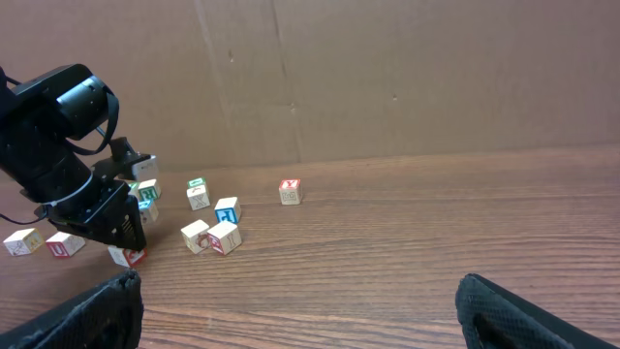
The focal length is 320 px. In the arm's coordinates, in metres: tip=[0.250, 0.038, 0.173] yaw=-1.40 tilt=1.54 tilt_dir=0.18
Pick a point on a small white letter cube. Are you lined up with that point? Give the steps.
Small white letter cube: pixel (195, 232)
Going straight down, the gripper lands: below the image
Gap right in the image ~ -0.180 m
Gap up in the image ~ 0.276 m
Image right, in the arm's axes = (cos(yaw), sin(yaw)) = (cos(-1.40), sin(-1.40)) = (0.170, -0.985)
Image up, in the arm's axes = (-sin(yaw), cos(yaw)) = (0.985, 0.170)
Move = gap right * image right + gap up * image up = -0.180 * (0.170, -0.985) + 0.276 * (0.985, 0.170) = (0.241, 0.224) m
Target = tip + move = (0.250, 0.038) + (0.241, 0.224) = (0.491, 0.262) m
Length of the move = sqrt(0.241**2 + 0.224**2) = 0.329 m
Lined up (within 0.02 m)? 0.329 >= 0.02, so no
